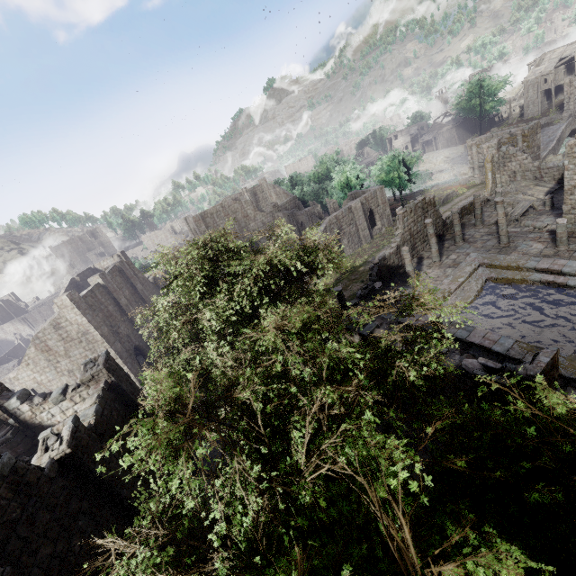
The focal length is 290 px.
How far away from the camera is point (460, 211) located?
29500 mm

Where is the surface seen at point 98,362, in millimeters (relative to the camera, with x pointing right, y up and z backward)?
(-10032, -3932, -15250)

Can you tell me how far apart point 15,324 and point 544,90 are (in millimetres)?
129890

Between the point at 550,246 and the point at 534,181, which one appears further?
the point at 534,181

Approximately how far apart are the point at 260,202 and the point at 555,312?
2141 inches

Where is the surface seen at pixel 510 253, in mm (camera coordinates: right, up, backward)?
(16895, 2628, -21844)

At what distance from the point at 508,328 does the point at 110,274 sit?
35.5 meters

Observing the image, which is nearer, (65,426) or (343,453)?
(343,453)

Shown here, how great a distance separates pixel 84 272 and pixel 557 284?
51.3 m

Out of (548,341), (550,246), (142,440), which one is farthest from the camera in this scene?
(550,246)

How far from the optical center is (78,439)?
1069cm

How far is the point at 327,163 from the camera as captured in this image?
59.2 meters

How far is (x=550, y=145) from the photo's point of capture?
42750 millimetres

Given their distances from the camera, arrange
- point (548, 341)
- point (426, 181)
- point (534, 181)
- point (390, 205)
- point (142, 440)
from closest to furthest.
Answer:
point (142, 440) < point (548, 341) < point (534, 181) < point (390, 205) < point (426, 181)

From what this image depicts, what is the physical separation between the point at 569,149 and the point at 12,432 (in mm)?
35755

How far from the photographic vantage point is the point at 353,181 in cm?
4912

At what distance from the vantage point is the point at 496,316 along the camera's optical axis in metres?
17.5

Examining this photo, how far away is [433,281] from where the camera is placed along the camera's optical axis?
2284 centimetres

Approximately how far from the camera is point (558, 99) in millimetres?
61812

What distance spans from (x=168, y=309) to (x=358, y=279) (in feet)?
72.0

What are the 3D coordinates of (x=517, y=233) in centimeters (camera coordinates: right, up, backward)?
(1901, 452, -2391)

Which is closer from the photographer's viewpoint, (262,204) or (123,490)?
(123,490)

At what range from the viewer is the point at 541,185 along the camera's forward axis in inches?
1122
